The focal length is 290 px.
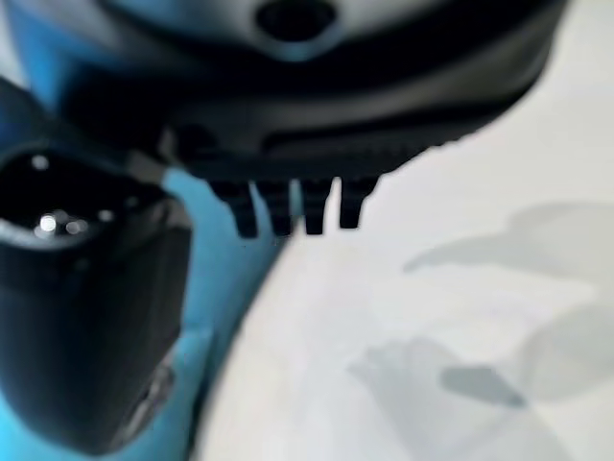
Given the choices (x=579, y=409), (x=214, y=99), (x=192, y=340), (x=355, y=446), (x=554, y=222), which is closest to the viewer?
(x=214, y=99)

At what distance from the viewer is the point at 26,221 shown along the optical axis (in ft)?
0.161

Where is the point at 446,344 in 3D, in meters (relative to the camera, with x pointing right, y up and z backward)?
(0.101, -0.075, -0.209)

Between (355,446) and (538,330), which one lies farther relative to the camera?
(355,446)

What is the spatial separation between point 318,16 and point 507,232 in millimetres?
221

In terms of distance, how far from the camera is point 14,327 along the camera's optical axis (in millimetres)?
53

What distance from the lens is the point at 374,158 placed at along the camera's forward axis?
0.214 feet

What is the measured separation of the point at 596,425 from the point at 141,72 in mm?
230

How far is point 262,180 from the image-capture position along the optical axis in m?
0.071

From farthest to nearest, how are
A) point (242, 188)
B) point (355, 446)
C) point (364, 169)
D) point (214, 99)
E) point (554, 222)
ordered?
point (355, 446) > point (554, 222) > point (242, 188) > point (364, 169) > point (214, 99)

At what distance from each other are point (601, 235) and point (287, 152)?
0.206 meters

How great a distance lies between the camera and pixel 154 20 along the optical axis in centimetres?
4.2

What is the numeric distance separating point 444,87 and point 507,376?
0.629 ft

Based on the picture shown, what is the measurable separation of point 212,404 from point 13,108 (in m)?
0.445

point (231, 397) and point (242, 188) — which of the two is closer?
point (242, 188)

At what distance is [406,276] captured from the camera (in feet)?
0.858

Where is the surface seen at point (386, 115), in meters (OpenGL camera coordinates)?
(0.015, 0.023, -0.053)

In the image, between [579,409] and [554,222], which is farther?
[554,222]

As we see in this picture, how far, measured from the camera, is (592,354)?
15.3 centimetres

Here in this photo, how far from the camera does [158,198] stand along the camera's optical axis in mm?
61

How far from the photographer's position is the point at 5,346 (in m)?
0.055

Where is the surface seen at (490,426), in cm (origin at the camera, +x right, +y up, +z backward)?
(10.9, -11.0, -17.1)

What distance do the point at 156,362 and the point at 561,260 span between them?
22.0 centimetres
